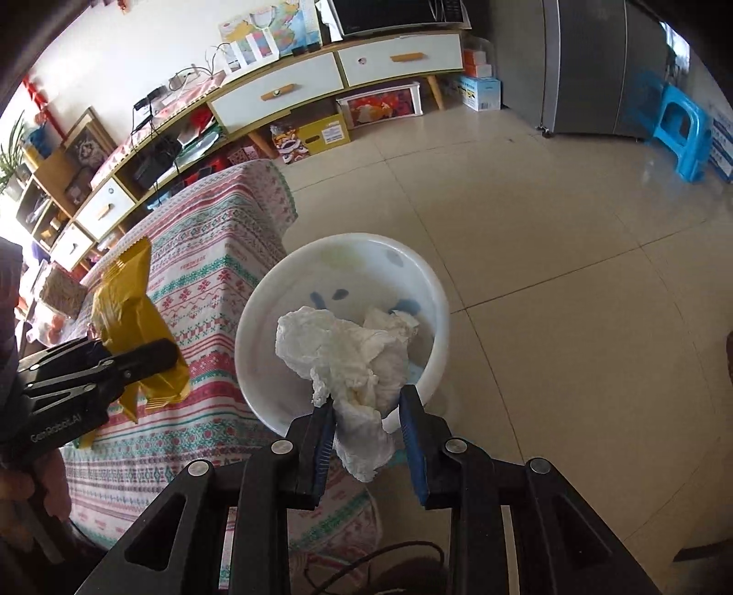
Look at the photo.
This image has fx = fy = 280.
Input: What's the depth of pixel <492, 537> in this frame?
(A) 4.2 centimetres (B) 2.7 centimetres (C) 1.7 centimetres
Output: A
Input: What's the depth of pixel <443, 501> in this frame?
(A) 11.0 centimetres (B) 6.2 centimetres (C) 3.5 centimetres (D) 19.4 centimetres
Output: B
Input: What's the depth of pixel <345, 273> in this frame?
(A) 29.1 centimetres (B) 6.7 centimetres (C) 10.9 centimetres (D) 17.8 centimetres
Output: A
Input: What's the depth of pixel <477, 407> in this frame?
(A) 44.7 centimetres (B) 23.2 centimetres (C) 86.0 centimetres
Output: A
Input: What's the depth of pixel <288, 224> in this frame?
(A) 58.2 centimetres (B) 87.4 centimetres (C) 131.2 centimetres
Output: A
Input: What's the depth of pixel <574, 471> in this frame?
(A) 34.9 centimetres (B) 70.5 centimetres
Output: A
